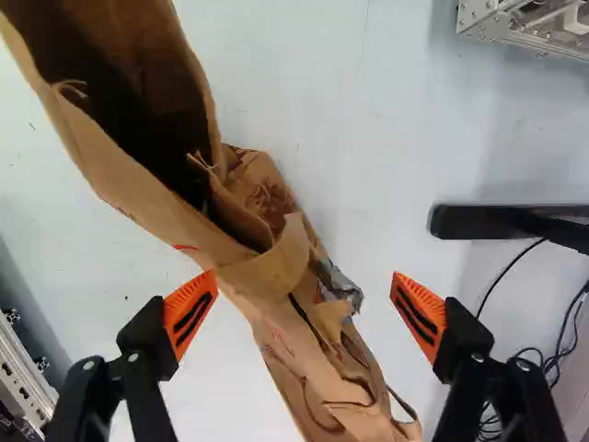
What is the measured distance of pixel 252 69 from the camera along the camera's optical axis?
0.313 meters

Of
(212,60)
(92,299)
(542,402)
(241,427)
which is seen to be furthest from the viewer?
(241,427)

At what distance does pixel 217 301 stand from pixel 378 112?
0.432 m

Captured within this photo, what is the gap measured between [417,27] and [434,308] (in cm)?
42.6

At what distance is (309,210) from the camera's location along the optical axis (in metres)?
0.384

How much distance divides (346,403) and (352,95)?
38.6 centimetres

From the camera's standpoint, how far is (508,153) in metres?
0.418

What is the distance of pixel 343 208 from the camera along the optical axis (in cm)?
39.3

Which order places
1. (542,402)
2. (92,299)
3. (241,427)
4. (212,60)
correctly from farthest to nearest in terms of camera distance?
(241,427) > (92,299) > (212,60) > (542,402)

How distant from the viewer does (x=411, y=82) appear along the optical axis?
355 mm

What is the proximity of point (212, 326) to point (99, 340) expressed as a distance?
0.199 meters

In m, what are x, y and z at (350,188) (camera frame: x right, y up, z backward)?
(0.082, 0.073, -0.385)

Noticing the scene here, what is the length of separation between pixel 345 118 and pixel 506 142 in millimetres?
326

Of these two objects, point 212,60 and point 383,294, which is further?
point 383,294

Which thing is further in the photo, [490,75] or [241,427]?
[241,427]

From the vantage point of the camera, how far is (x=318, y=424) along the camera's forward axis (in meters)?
0.197

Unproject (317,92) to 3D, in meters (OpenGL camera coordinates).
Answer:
(0.022, 0.211, -0.336)

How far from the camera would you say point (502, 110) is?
39.3 centimetres

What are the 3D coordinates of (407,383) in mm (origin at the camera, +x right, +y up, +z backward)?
(254, -375, -532)

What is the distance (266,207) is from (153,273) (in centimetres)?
22.8

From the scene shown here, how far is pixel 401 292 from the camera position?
0.530 feet

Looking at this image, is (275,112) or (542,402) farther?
(275,112)

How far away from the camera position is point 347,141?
0.363 m
